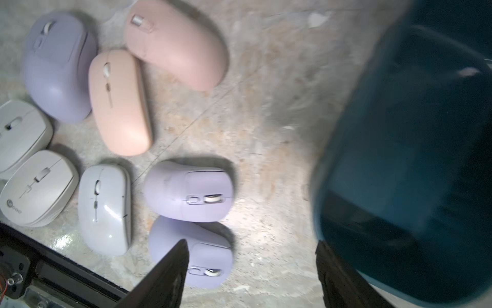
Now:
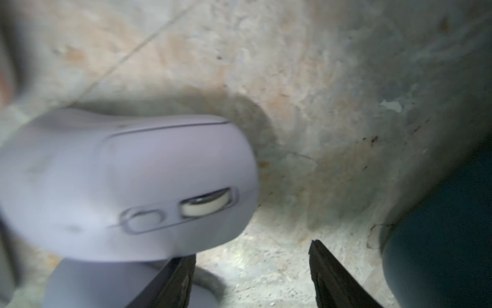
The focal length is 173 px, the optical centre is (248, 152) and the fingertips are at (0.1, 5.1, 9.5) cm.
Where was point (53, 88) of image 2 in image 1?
[162, 141]
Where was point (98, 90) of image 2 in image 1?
[177, 140]
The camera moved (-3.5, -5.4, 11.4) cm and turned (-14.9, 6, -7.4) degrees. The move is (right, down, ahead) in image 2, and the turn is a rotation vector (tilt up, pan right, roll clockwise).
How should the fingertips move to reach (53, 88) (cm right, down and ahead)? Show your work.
In image 1: (162, 141)
Lens distortion: small
Corrected for the turn = (162, 141) rotated by (14.9, -6, 7.4) degrees = (137, 78)
Parallax in x = 137 − 53 = 84 px
Pixels from centre = 137 − 248 = -111 px
Depth = (focal length × move right − pixels from centre × move ahead) ÷ parallax = (173 × (-3.5) − (-111) × 11.4) ÷ 84 = (-605.5 − (-1265.4)) ÷ 84 = 659.9 ÷ 84 = 7.9 cm
Right of the camera ≈ -9.0 cm
Down from the camera ≈ -2.7 cm
Offset = (right, down, depth) − fingertips = (-9.0, -2.7, 7.9) − (0.1, 5.1, 9.5) = (-9.1, -7.8, -1.6) cm
Between the fingers? no
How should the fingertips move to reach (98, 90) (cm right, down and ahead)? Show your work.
In image 1: (177, 140)
Lens distortion: small
Corrected for the turn = (177, 140) rotated by (14.9, -6, 7.4) degrees = (155, 79)
Parallax in x = 155 − 98 = 57 px
Pixels from centre = 155 − 248 = -93 px
Depth = (focal length × move right − pixels from centre × move ahead) ÷ parallax = (173 × (-3.5) − (-93) × 11.4) ÷ 57 = (-605.5 − (-1060.2)) ÷ 57 = 454.7 ÷ 57 = 8.0 cm
Right of the camera ≈ -6.9 cm
Down from the camera ≈ -2.7 cm
Offset = (right, down, depth) − fingertips = (-6.9, -2.7, 8.0) − (0.1, 5.1, 9.5) = (-7.0, -7.8, -1.5) cm
Between the fingers? no
